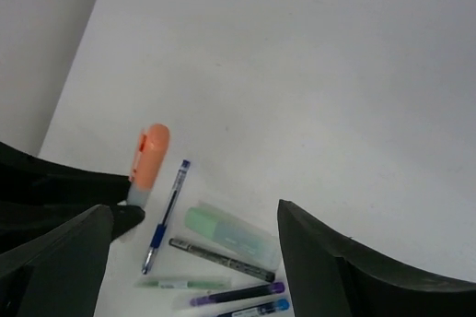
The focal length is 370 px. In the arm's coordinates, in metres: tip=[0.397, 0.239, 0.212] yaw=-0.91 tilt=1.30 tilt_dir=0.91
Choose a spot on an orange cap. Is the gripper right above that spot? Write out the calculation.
Orange cap: at (153, 144)
Going straight down, the gripper lands at: (362, 245)
Gap right in the image ≈ -0.059 m
Gap up in the image ≈ 0.054 m
Image right, in the arm's axes = (cos(yaw), sin(yaw)) = (cos(-0.91), sin(-0.91)) = (0.614, -0.790)
Image up, in the arm's axes = (-sin(yaw), cos(yaw)) = (0.790, 0.614)
Move = gap right × image right + gap up × image up = -0.059 × (0.614, -0.790) + 0.054 × (0.790, 0.614) = (0.006, 0.080) m
Goal = tip + move = (0.397, 0.239) + (0.006, 0.080) = (0.403, 0.319) m
Length of the move = √(0.006² + 0.080²) = 0.080 m
Lined up (within 0.02 m)? 0.080 ≥ 0.02, so no
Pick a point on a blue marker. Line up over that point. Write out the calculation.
Blue marker: at (159, 233)
Going straight down, the gripper lands at: (362, 245)
Gap right in the image ≈ -0.235 m
Gap up in the image ≈ 0.033 m
Image right, in the arm's axes = (cos(yaw), sin(yaw)) = (cos(-0.91), sin(-0.91)) = (0.614, -0.790)
Image up, in the arm's axes = (-sin(yaw), cos(yaw)) = (0.790, 0.614)
Move = gap right × image right + gap up × image up = -0.235 × (0.614, -0.790) + 0.033 × (0.790, 0.614) = (-0.118, 0.206) m
Goal = tip + move = (0.397, 0.239) + (-0.118, 0.206) = (0.279, 0.445) m
Length of the move = √((-0.118)² + 0.206²) = 0.237 m
Lined up already (within 0.02 m)? 0.237 ≥ 0.02, so no
